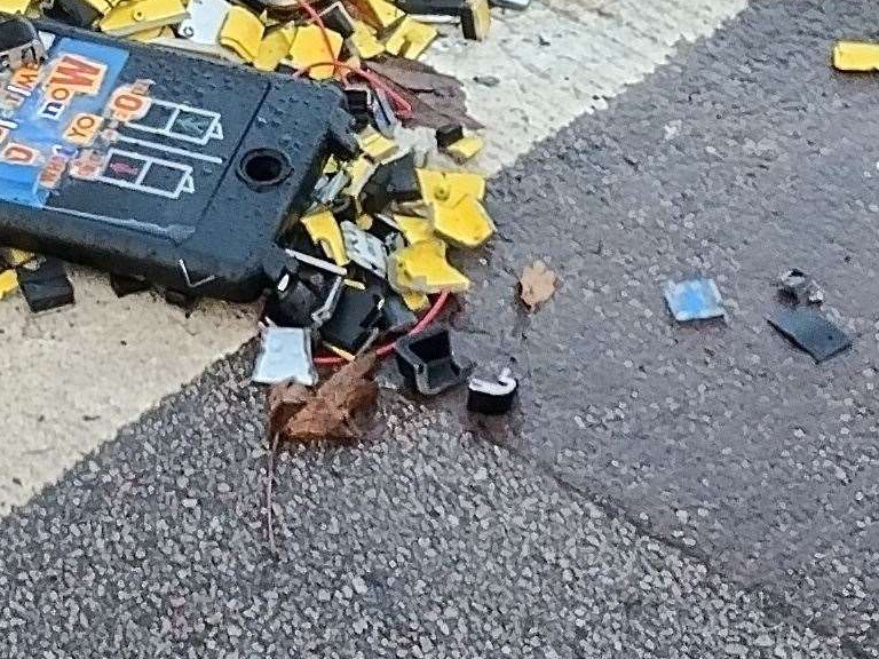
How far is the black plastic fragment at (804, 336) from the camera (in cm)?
299.6
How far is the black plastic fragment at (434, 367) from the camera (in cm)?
291.8
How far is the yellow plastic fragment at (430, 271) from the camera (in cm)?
305.3
